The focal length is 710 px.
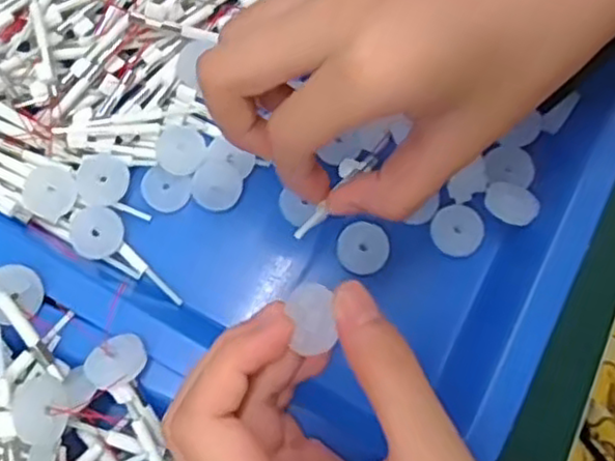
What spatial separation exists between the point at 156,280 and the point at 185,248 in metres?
0.02

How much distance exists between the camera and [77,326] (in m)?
0.27

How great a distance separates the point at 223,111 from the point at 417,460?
0.388 feet

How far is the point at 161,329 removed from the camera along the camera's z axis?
0.27m

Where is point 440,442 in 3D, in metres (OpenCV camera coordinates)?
(0.036, 0.058, 0.210)

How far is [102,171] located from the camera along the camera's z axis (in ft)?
0.96

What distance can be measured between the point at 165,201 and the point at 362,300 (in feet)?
0.38

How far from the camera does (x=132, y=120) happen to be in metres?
0.30

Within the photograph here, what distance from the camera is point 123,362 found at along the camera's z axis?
0.823 ft

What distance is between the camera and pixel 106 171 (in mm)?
295

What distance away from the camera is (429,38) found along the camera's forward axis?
196 millimetres

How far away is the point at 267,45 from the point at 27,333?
0.13 metres

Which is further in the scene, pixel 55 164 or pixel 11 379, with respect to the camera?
pixel 55 164

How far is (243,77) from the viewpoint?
21.2cm

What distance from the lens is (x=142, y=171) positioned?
29.9cm

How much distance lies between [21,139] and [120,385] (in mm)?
116

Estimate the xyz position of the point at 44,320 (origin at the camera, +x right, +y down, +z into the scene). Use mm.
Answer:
(-98, 33, 266)

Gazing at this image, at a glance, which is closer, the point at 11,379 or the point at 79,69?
the point at 11,379

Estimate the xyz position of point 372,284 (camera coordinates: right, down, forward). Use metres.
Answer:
(0.026, 0.021, 0.299)

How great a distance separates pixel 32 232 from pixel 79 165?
0.111 feet
